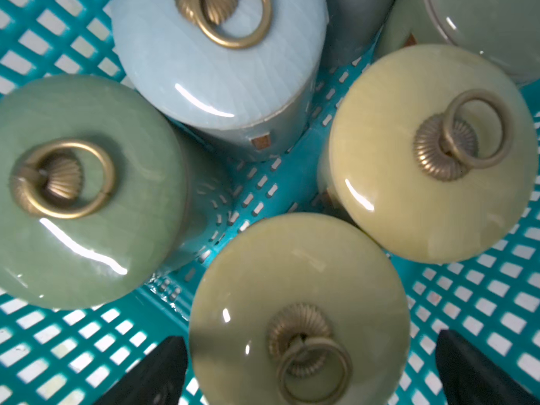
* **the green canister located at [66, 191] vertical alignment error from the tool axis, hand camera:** Up by 0.051 m
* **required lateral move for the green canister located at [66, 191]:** Left
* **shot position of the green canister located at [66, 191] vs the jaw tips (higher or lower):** Higher
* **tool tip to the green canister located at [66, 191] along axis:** 0.010 m
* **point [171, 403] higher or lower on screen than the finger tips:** Lower
